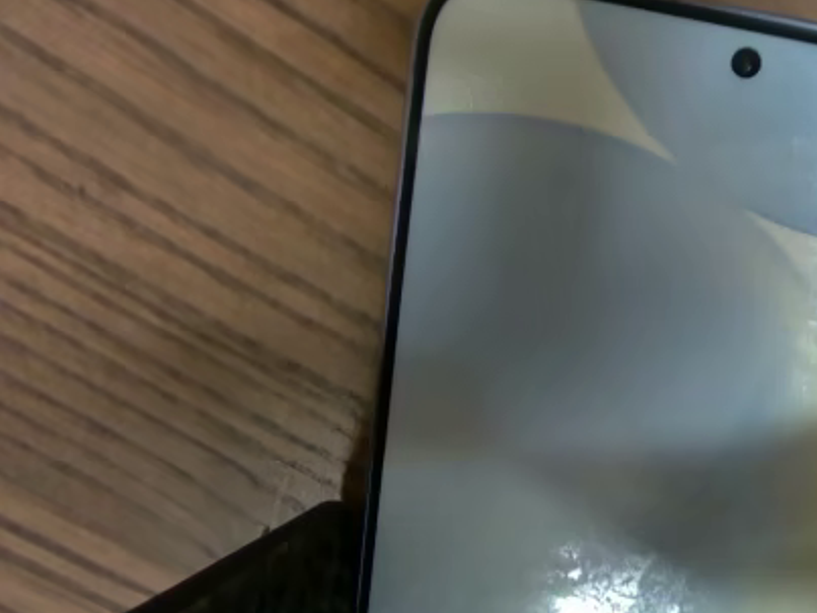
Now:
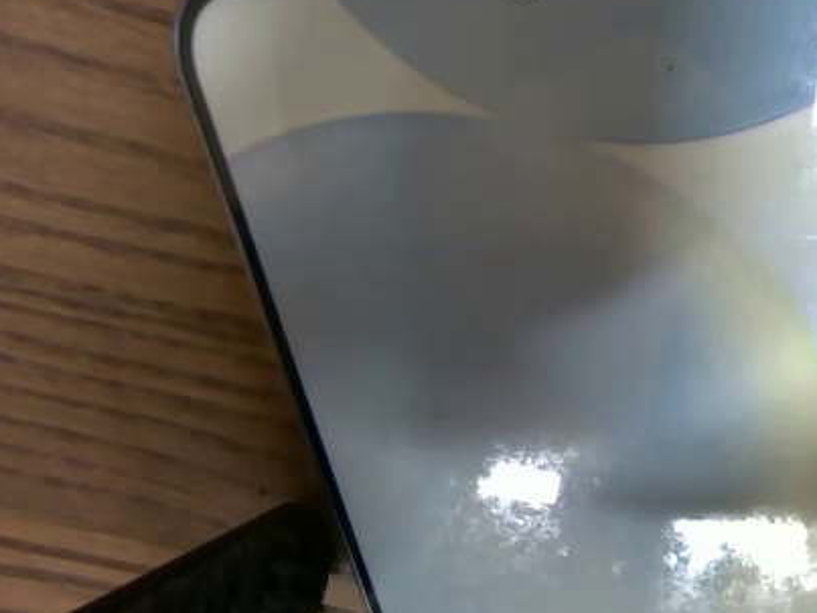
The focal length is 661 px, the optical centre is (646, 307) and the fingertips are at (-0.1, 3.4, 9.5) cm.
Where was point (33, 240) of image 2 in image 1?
[156, 252]
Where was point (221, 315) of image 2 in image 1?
[303, 368]
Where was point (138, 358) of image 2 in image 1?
[205, 382]
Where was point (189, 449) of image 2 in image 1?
[212, 475]
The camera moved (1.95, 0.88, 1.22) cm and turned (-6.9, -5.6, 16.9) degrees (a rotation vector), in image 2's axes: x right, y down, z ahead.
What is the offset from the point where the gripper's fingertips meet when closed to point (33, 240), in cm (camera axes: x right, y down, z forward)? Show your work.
In image 1: (156, 252)
Lens distortion: small
Without the rotation = (156, 252) rotated by (6.9, 5.6, -16.9) degrees = (241, 306)
Shift in x = 241 − 33 = 208 px
Pixels from centre = 241 − 646 = -405 px
Depth = (focal length × move right − pixels from centre × move ahead) / shift = (661 × 1.95 − (-405) × 1.22) / 208 = (1288.95 − (-494.1)) / 208 = 1783.05 / 208 = 8.6 cm
Right of the camera = (x − centre x) × depth / focal length = (33 − 646) × 8.6 / 661 = -8.0 cm
Down from the camera = (y − centre y) × depth / focal length = (240 − 307) × 8.6 / 661 = -0.9 cm
Offset = (right, down, depth) − fingertips = (-8.0, -0.9, 8.6) − (-0.1, 3.4, 9.5) = (-7.9, -4.3, -0.9) cm
Between the fingers? no
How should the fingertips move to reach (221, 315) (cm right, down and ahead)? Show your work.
In image 1: (303, 368)
Lens distortion: small
Without the rotation = (303, 368) rotated by (6.9, 5.6, -16.9) degrees = (403, 371)
Shift in x = 403 − 221 = 182 px
Pixels from centre = 403 − 646 = -243 px
Depth = (focal length × move right − pixels from centre × move ahead) / shift = (661 × 1.95 − (-243) × 1.22) / 182 = (1288.95 − (-296.46)) / 182 = 1585.41 / 182 = 8.7 cm
Right of the camera = (x − centre x) × depth / focal length = (221 − 646) × 8.7 / 661 = -5.6 cm
Down from the camera = (y − centre y) × depth / focal length = (315 − 307) × 8.7 / 661 = 0.1 cm
Offset = (right, down, depth) − fingertips = (-5.6, 0.1, 8.7) − (-0.1, 3.4, 9.5) = (-5.5, -3.3, -0.8) cm
Between the fingers? no
